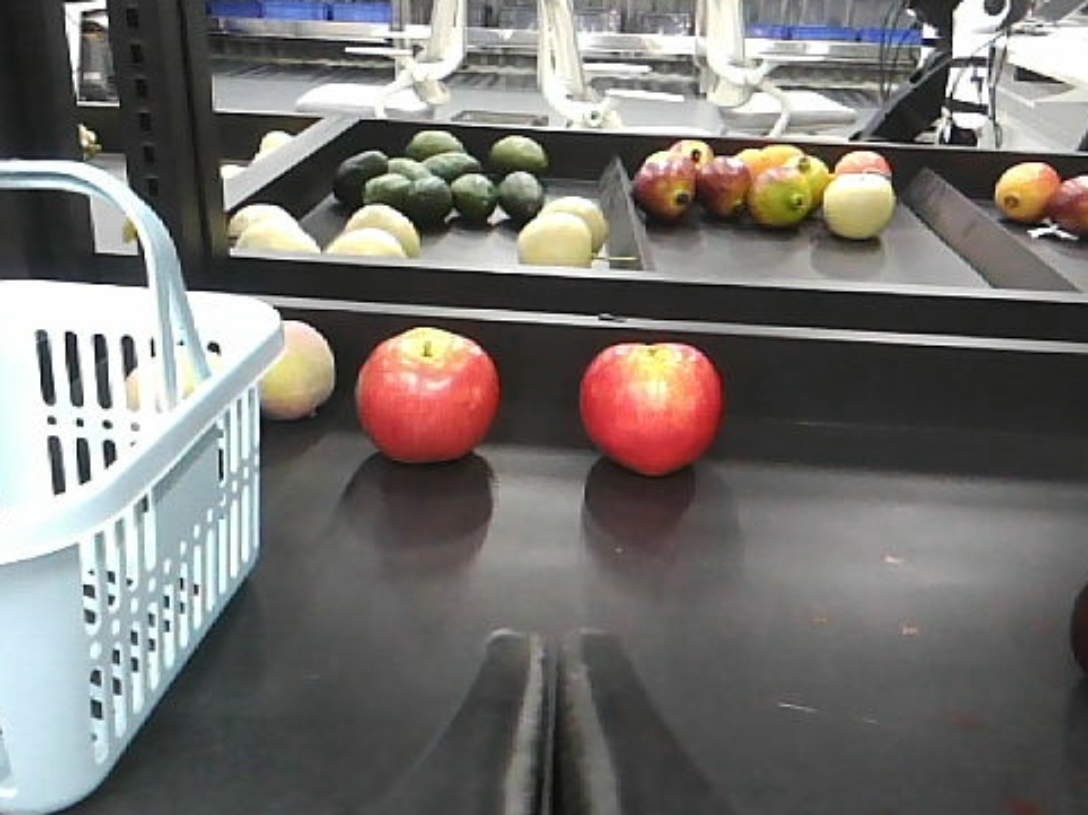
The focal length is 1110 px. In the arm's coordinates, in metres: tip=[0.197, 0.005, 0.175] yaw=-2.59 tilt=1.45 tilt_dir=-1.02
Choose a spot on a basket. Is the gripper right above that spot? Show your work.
Basket: pixel (46, 511)
Going straight down, the gripper lands: below the picture
Offset right in the picture: about -0.164 m
Offset up in the picture: about 0.239 m
Picture right, in the arm's axes = (cos(yaw), sin(yaw)) = (cos(-2.59), sin(-2.59)) = (-0.852, -0.524)
Picture up, in the arm's axes = (-sin(yaw), cos(yaw)) = (0.524, -0.852)
Move = offset right * picture right + offset up * picture up = -0.164 * (-0.852, -0.524) + 0.239 * (0.524, -0.852) = (0.265, -0.118) m
Goal = tip + move = (0.197, 0.005) + (0.265, -0.118) = (0.462, -0.113) m
Length of the move = sqrt(0.265^2 + (-0.118)^2) = 0.290 m
Lined up (within 0.02 m)? 0.290 >= 0.02, so no
